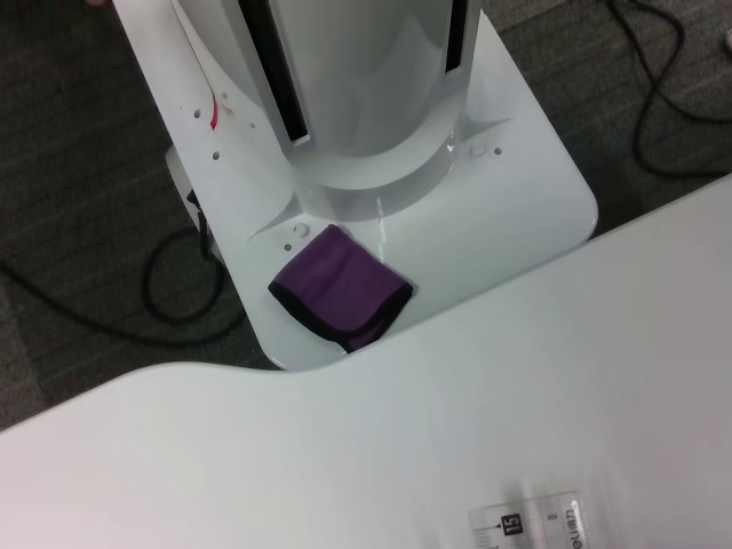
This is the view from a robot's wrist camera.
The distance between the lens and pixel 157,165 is 107.9 centimetres.
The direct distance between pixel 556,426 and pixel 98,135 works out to 105.1 centimetres.
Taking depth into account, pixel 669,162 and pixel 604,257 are 92.6 centimetres apart.
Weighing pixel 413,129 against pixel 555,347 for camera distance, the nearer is pixel 555,347.
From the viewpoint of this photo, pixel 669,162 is 105.1 centimetres away.
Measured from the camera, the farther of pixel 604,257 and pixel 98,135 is pixel 98,135.
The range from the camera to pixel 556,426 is 20.7 centimetres.
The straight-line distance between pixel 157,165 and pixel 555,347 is 96.9 centimetres.
